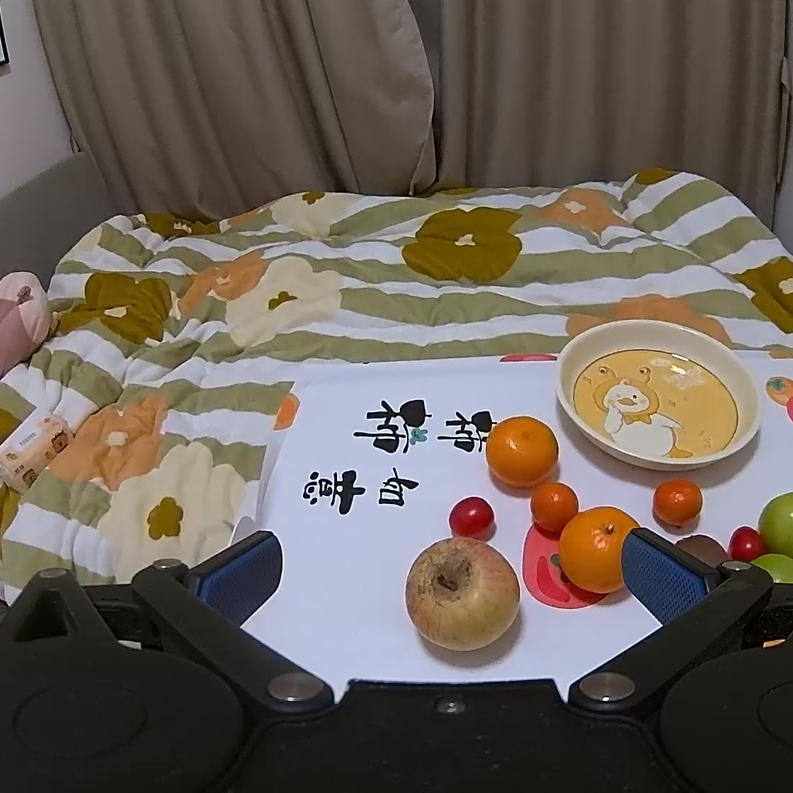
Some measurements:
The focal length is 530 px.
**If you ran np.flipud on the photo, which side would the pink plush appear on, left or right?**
left

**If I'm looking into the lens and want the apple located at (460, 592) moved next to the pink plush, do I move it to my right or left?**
right

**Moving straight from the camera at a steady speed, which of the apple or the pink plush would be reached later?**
the pink plush

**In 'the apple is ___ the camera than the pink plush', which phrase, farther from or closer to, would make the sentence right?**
closer to

